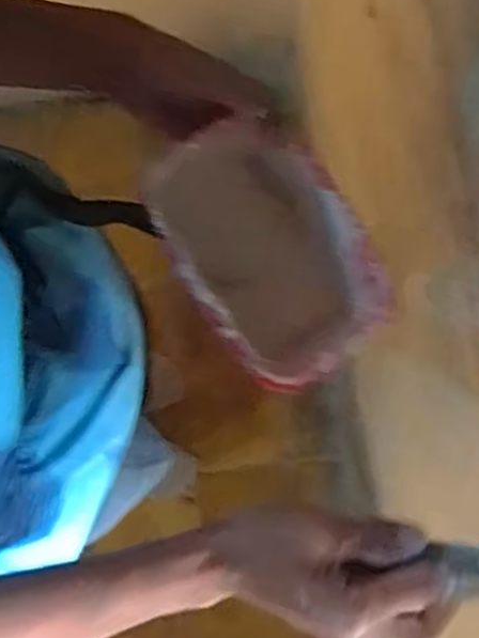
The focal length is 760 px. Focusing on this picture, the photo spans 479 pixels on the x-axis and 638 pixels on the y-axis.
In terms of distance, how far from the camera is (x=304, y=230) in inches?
19.61

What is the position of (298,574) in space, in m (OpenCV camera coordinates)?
(0.033, 0.138, 0.428)

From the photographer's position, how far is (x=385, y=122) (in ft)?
3.395

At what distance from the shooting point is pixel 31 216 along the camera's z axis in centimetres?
52.2

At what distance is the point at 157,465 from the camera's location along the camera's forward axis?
0.921m

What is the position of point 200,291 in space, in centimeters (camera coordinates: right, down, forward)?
(-2.2, -1.7, 43.5)

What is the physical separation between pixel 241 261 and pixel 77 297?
127 millimetres

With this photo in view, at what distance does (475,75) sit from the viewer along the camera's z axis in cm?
57.7

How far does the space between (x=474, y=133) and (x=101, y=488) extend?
1.429ft

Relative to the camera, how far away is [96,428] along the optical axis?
1.928ft

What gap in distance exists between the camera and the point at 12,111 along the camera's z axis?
497 mm

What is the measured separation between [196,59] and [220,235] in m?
0.115

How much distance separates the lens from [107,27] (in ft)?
1.494

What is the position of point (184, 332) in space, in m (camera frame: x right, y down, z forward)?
(-0.094, 0.021, 1.330)

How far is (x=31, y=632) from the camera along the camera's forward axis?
17.40 inches

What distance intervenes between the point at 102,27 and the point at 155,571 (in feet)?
1.067

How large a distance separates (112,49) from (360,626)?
1.198 ft

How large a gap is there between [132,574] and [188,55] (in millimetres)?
309
